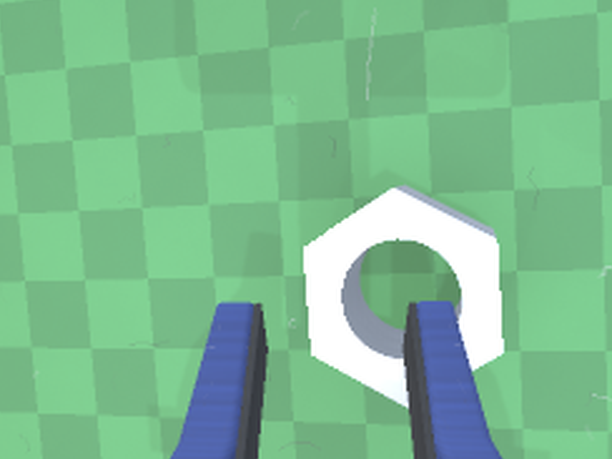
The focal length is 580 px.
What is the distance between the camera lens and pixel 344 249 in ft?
0.383

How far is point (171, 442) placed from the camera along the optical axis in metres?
0.156

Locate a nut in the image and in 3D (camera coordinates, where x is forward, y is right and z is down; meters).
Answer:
(357,324), at (0.123, 0.012, 0.020)

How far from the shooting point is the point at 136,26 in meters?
0.147

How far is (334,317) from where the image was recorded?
0.390 ft

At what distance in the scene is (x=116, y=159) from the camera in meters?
0.152

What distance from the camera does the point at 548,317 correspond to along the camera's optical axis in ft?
0.415
